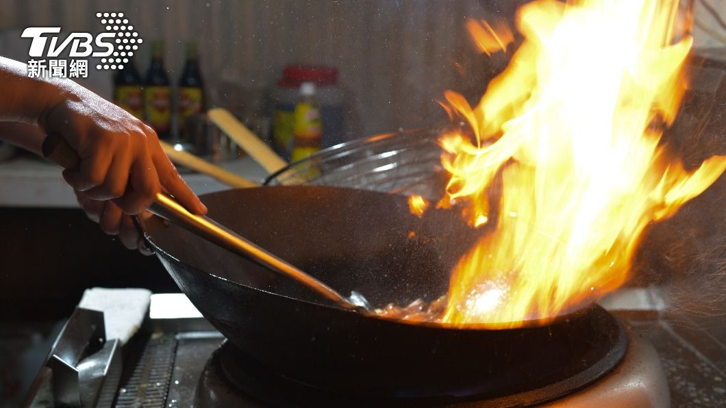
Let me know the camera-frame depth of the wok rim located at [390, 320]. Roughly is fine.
36 in.
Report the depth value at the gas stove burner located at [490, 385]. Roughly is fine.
39 in, roughly.
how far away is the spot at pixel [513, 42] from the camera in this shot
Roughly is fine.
It's about 52 in away.
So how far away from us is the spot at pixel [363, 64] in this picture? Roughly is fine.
Maybe 53 in.
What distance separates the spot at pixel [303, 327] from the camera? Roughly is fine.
37 in or so.
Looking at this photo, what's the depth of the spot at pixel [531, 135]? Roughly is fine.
The camera is 53 in from the spot at pixel [531, 135].
